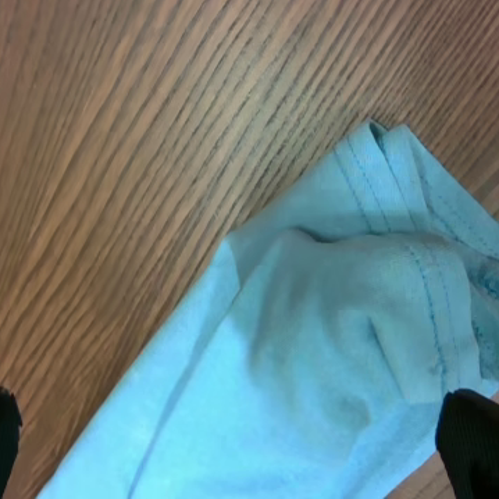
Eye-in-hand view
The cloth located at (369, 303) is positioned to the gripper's right.
